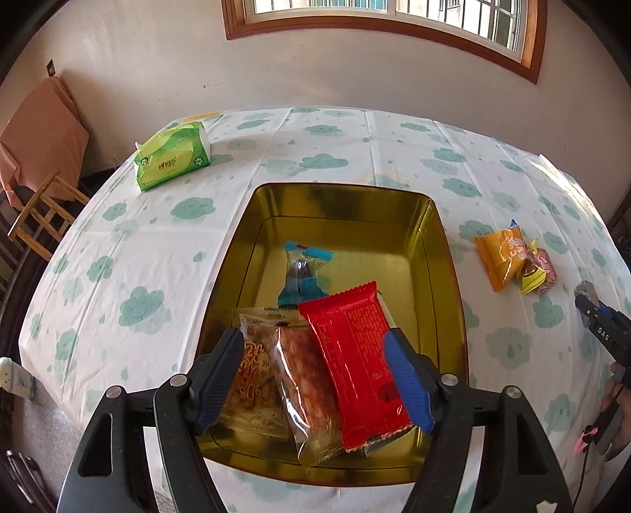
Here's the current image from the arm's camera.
Input: Let me check the distance from the spot at pixel (195, 82) to the spot at pixel (339, 227). Give it in centimeters. A rough figure will do.
Output: 136 cm
Input: The spot at pixel (195, 82) and the spot at pixel (339, 227): which of them is farther from the lens?
Output: The spot at pixel (195, 82)
Input: What is the true 3D distance from the spot at pixel (414, 220) to the spot at pixel (205, 146)? Give it in centimeters. A rough figure will do.
Output: 33 cm
Input: how far away is the spot at pixel (414, 220) from the camera in this shot
Give it in centimeters. A rough figure will do.
Output: 24 cm
Input: Could you check which is nearer to the camera, the spot at pixel (112, 246) or the spot at pixel (205, 146)?
Output: The spot at pixel (112, 246)
